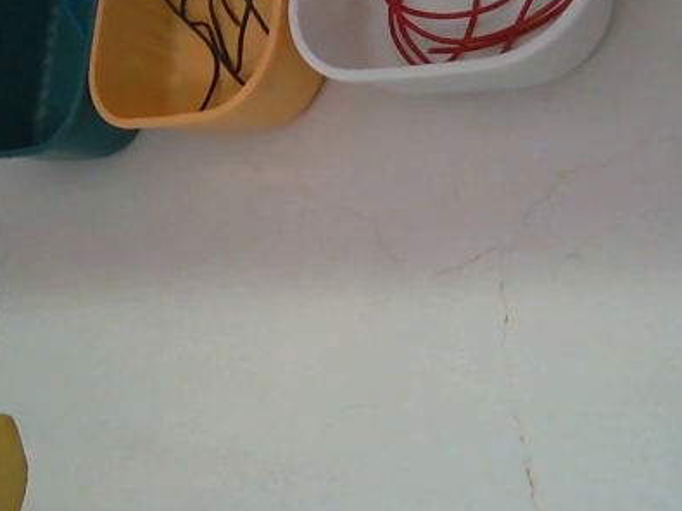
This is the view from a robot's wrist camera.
The image puts the desk at (406, 313) at a depth of 36.7 cm.
Relative to the camera, the point at (358, 194) sits at a depth of 39.2 cm.
The point at (346, 344) is at a depth of 38.7 cm.
The real-world distance between the point at (346, 344) and the desk at (406, 313) is approximately 4.2 cm.
The front-to-back separation from the point at (615, 228) back to the point at (328, 465) is 7.4 cm.
From the point at (615, 228) to the point at (513, 361) it is 8.0 cm.
